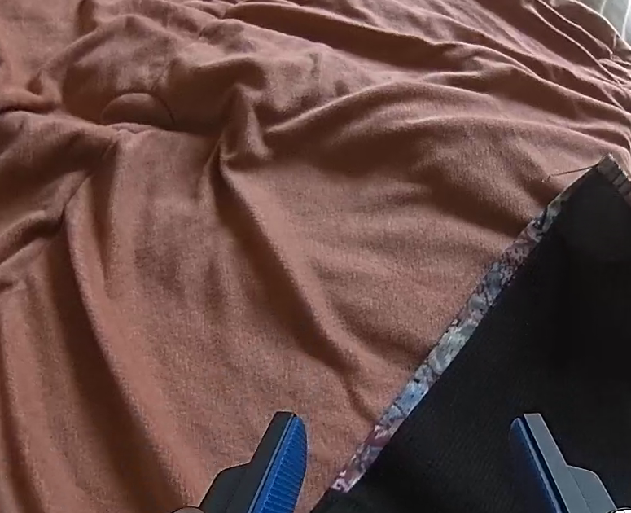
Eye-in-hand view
<question>Work out how far the spot at pixel (348, 290) is from the camera's viewpoint.</question>
<answer>269 millimetres</answer>
<question>Range to the spot at pixel (75, 6)?</question>
<answer>329 millimetres</answer>
<question>Can you tell how far the spot at pixel (334, 203) is from the camera?</question>
<answer>301 millimetres</answer>
<question>Can you measure the spot at pixel (190, 164) to the spot at pixel (601, 101)?</question>
<answer>378 millimetres</answer>
